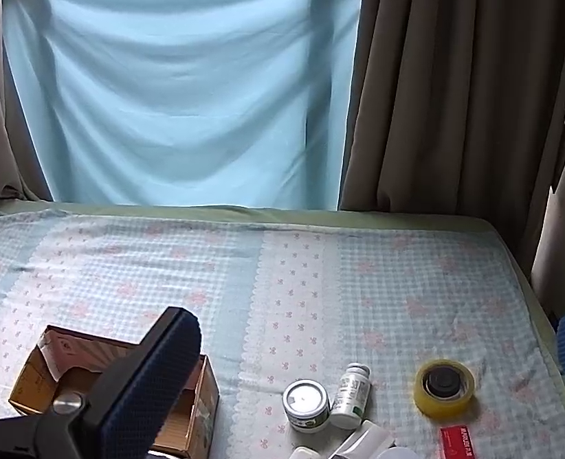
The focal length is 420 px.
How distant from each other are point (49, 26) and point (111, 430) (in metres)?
1.433

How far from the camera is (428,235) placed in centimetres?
95.7

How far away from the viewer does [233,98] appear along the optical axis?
117.7 cm

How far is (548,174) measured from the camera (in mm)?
891

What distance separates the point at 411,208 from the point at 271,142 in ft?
1.491

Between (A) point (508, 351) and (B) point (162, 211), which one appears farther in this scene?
(B) point (162, 211)

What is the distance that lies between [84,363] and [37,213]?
616mm

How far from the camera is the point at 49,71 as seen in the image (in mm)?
1182

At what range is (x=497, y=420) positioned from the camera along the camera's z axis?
0.556 metres

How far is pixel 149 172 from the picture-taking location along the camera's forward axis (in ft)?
4.372

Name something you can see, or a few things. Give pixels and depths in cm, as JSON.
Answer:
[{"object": "round tin", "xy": [304, 404], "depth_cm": 59.9}, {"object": "white pill bottle", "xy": [350, 395], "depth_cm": 60.2}, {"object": "yellow tape roll", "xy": [445, 387], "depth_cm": 58.7}]

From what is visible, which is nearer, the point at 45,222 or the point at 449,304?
the point at 449,304

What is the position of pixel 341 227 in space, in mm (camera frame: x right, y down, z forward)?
(143, -6, 1010)

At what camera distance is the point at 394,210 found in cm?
109.7

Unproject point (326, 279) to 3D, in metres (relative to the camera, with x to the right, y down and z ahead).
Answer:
(0.089, 0.104, 0.873)

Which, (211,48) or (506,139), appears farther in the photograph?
(211,48)

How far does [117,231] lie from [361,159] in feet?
2.135

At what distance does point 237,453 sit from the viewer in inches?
22.66
